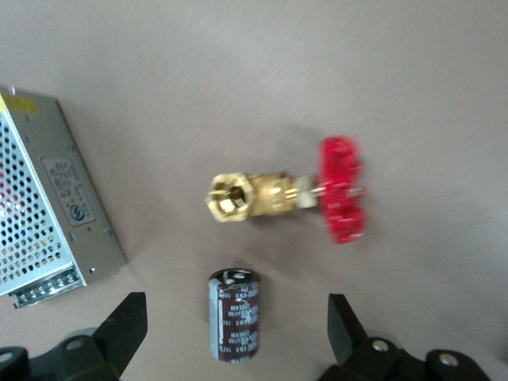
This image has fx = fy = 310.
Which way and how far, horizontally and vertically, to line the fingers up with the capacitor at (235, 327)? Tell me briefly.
Just 0.2 cm to the left and 1.5 cm down.

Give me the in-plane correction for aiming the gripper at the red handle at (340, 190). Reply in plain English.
4.6 cm to the right and 6.6 cm up to line up with the red handle at (340, 190).

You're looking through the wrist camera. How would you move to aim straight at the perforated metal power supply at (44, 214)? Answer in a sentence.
Shift it 11.7 cm to the left and 4.8 cm up.

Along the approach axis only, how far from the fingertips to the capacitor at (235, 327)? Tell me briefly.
About 1.0 cm.

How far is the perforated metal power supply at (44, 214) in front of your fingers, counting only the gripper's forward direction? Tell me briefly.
2.3 cm ahead.

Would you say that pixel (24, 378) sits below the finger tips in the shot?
Yes.

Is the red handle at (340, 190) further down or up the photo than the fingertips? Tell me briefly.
In the photo, the red handle at (340, 190) appears further up.

